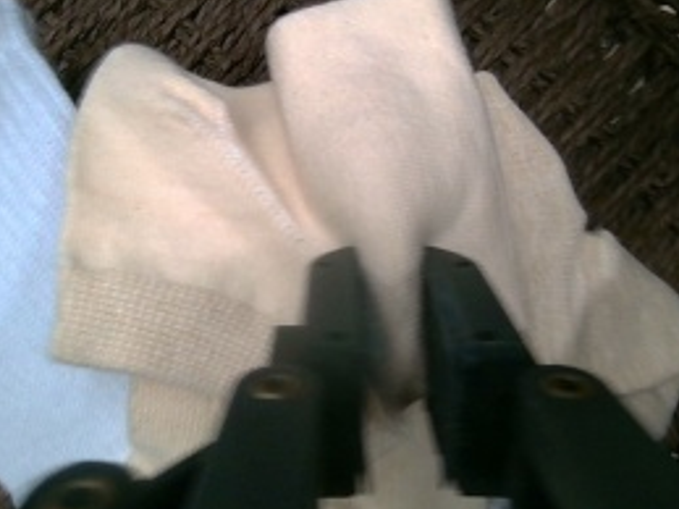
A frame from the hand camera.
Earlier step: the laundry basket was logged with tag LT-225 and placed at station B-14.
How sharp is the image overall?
Somewhat blurry and low in detail
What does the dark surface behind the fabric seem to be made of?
It seems to be made of woven wicker or a similar braided material.
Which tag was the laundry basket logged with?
The laundry basket was logged with tag LT-225.
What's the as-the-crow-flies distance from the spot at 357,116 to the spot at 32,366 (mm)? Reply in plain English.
Around 88 mm.
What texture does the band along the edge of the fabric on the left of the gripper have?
A ribbed knit texture
